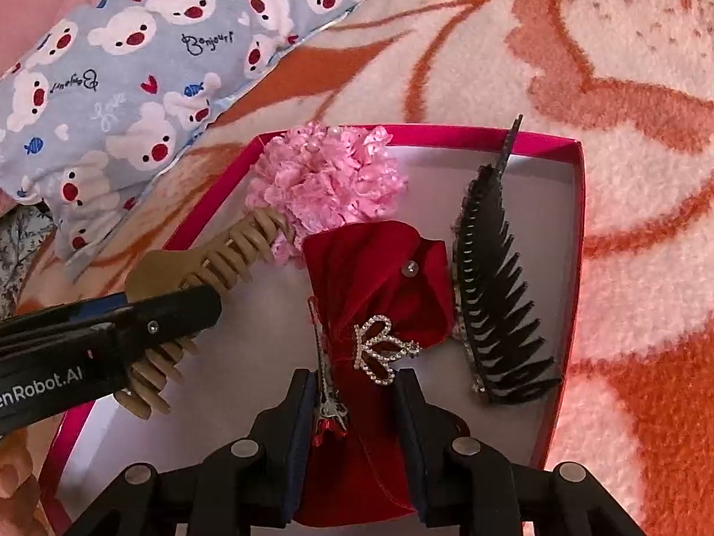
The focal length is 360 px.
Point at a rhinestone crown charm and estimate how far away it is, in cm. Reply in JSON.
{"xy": [382, 348], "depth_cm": 13.1}
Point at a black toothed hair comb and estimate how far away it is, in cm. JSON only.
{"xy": [499, 307], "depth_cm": 11.4}
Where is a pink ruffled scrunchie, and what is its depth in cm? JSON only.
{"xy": [329, 178], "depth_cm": 16.6}
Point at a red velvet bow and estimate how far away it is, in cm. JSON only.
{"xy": [379, 284], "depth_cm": 13.8}
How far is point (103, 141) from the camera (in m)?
0.27
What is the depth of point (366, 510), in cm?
10.0
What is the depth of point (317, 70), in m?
0.33
